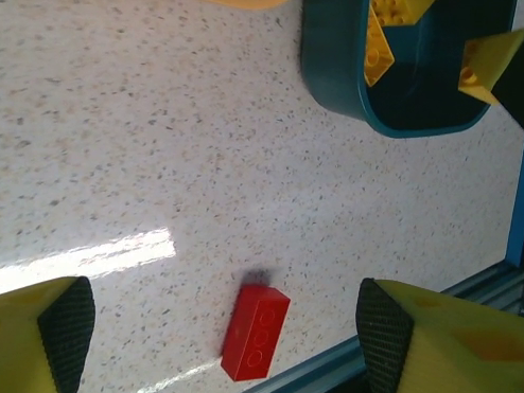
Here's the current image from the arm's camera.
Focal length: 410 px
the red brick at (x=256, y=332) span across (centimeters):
3.8
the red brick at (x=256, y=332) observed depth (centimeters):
29.5
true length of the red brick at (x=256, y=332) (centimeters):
7.0
